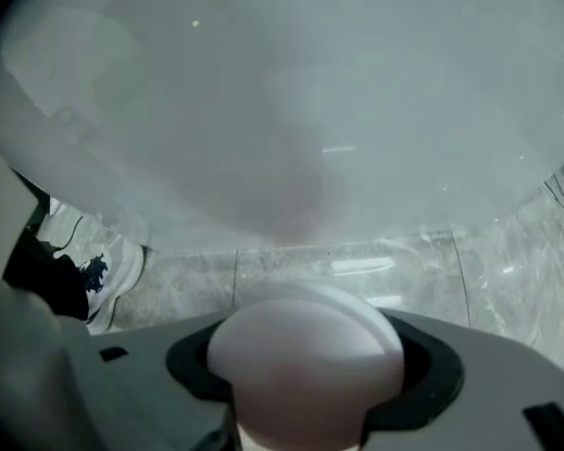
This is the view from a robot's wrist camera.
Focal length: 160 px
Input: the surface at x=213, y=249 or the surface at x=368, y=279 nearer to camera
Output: The surface at x=368, y=279.
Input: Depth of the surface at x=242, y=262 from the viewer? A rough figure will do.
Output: 28 cm.
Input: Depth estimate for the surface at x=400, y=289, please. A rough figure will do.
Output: 21 cm.
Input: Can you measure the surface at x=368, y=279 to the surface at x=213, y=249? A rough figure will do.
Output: 28 cm.
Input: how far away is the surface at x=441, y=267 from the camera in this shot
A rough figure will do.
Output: 20 cm.
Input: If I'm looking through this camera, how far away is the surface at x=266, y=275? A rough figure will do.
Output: 26 cm.
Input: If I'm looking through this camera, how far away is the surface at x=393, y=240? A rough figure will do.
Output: 24 cm.
